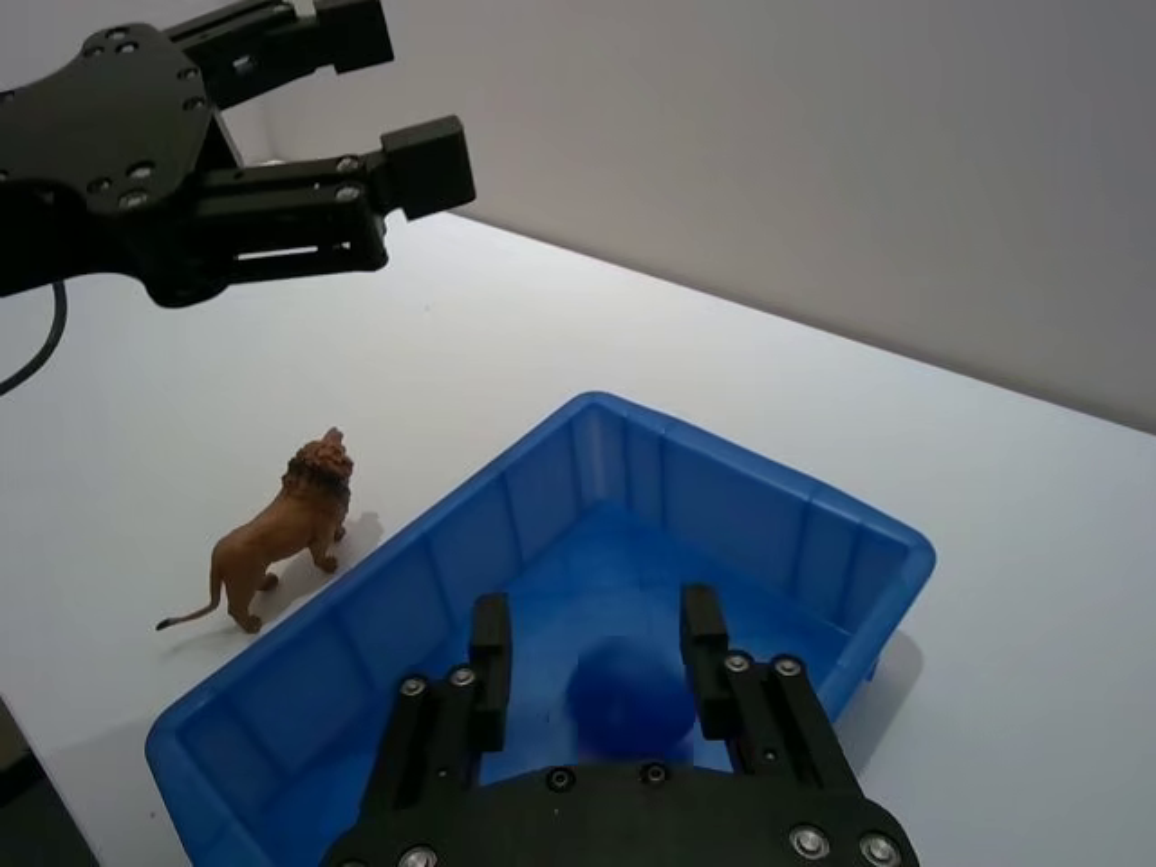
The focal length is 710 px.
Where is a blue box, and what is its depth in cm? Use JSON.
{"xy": [616, 506], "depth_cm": 38.2}
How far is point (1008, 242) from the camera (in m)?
0.408
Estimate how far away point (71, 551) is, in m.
0.409
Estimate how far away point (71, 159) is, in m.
0.151
